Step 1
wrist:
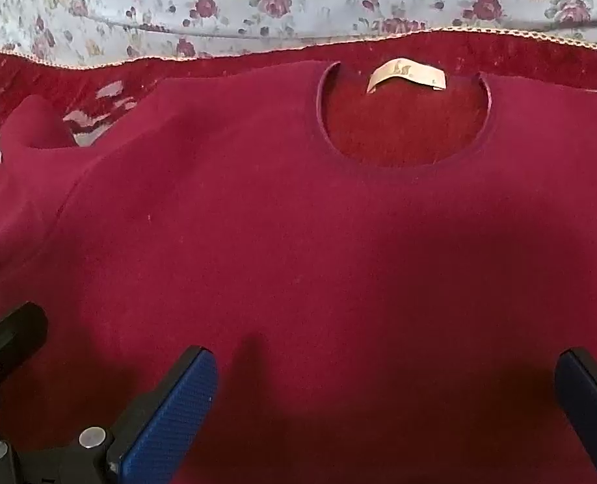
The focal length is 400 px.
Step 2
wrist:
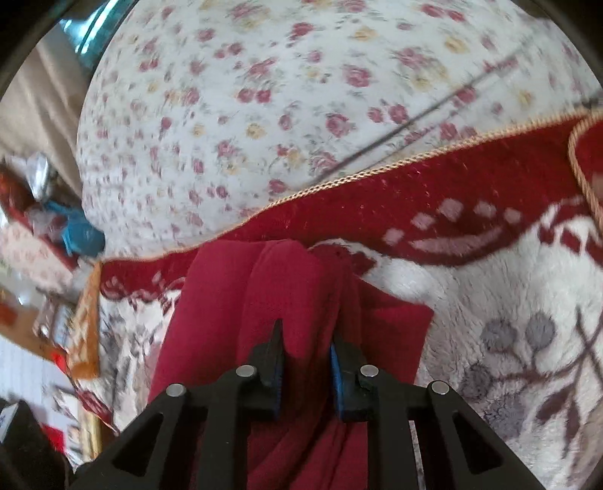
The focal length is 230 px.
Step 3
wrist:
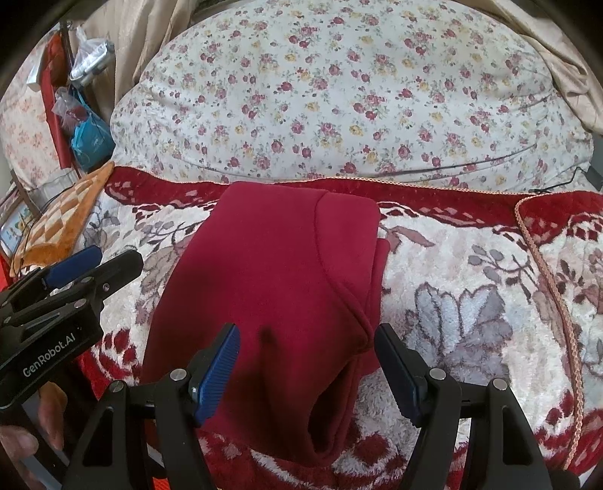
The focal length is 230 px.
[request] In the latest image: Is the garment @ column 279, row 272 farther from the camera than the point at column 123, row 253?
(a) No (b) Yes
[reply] (b) Yes
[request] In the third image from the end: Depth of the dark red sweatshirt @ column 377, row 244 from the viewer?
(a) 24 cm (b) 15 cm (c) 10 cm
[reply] (b) 15 cm
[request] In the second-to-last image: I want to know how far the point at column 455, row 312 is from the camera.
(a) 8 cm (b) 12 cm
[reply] (b) 12 cm
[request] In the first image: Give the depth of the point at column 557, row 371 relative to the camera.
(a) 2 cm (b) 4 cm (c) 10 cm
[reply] (c) 10 cm
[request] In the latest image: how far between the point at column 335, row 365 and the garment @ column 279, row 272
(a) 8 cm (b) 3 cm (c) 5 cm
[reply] (a) 8 cm
